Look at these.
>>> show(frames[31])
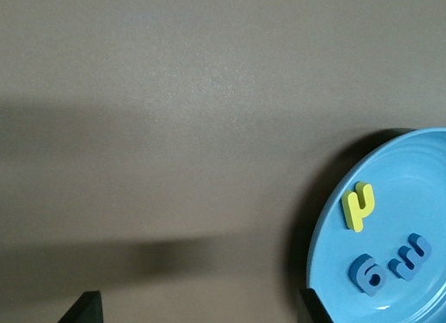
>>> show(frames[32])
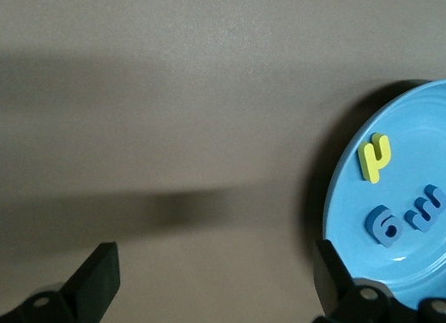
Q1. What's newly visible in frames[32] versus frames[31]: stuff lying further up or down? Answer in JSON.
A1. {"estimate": "down"}

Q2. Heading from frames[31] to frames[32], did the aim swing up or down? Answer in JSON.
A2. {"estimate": "down"}

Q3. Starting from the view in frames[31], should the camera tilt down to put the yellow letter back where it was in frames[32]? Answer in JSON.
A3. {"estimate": "yes"}

